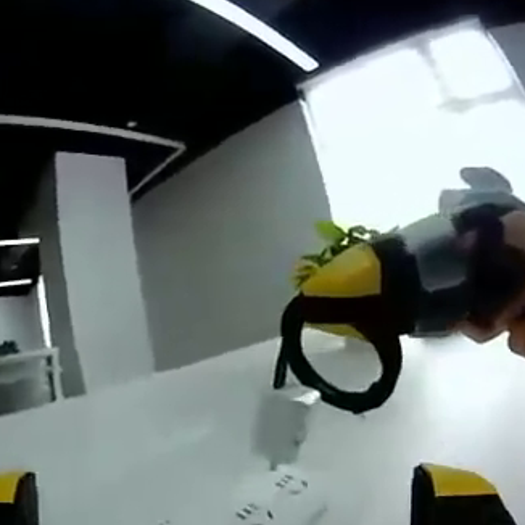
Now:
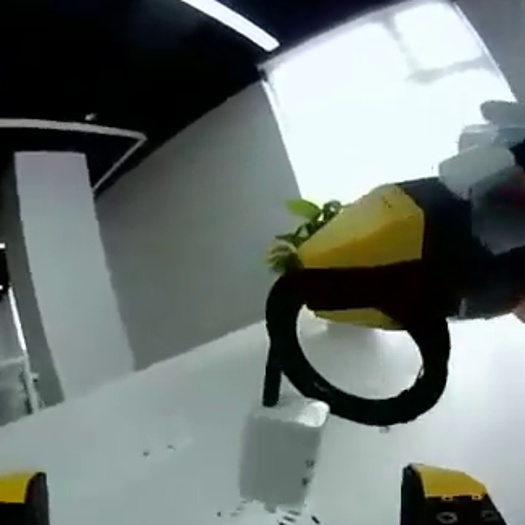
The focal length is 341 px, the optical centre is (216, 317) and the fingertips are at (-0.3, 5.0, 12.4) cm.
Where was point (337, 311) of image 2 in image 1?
[325, 325]
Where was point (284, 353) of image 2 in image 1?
[290, 351]
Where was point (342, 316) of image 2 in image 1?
[328, 328]
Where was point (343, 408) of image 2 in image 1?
[328, 396]
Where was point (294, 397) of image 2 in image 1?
[295, 384]
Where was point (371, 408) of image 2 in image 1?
[347, 397]
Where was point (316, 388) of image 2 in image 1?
[311, 379]
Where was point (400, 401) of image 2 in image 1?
[368, 394]
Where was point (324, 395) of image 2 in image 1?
[316, 385]
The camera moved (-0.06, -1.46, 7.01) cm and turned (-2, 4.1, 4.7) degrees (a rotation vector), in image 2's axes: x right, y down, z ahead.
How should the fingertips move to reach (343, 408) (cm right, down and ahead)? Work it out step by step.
Match in image 1: (328, 396)
Lens distortion: too large to triangulate
Depth by eye: about 15.3 cm
Right of the camera: about 6.1 cm
Down from the camera: about 4.4 cm
Offset = (right, down, depth) - fingertips = (6.1, 4.4, 15.3) - (-0.3, 5.0, 12.4) = (6.4, -0.6, 2.9) cm
Is that point where the fingertips would close? no
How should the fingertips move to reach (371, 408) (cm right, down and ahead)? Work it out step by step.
Match in image 1: (347, 397)
Lens distortion: too large to triangulate
Depth by eye: about 14.5 cm
Right of the camera: about 7.3 cm
Down from the camera: about 4.3 cm
Offset = (right, down, depth) - fingertips = (7.3, 4.3, 14.5) - (-0.3, 5.0, 12.4) = (7.6, -0.7, 2.1) cm
Is that point where the fingertips would close? no
